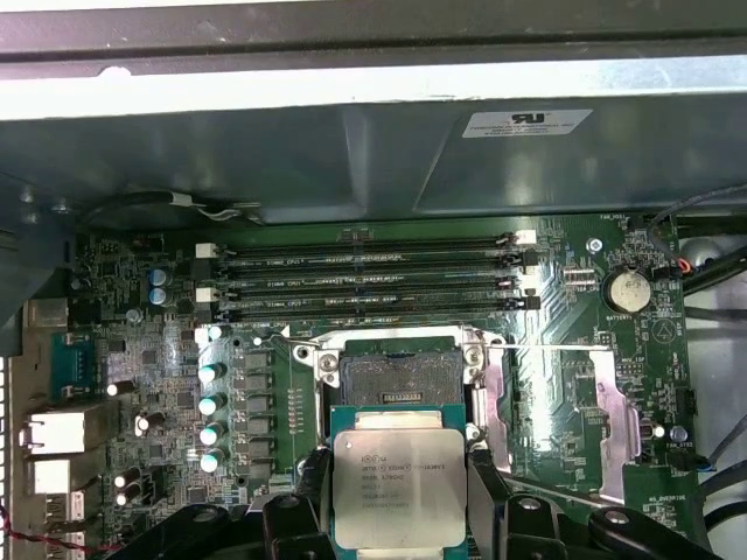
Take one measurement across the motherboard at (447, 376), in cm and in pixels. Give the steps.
True span: about 30.7 cm
Endpoints: (50, 383), (687, 373)
Span in pixels = sqrt((687 - 50)^2 + (383 - 373)^2) = 637 px
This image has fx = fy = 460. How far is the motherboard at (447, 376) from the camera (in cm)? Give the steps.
Distance = focal length * true span / span in pixels = 460 * 30.7 / 637 = 22.2 cm
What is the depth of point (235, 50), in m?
0.079
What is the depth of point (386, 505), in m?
0.150
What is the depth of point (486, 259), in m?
0.225
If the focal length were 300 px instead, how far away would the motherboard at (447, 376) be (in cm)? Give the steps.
Distance = focal length * true span / span in pixels = 300 * 30.7 / 637 = 14.5 cm
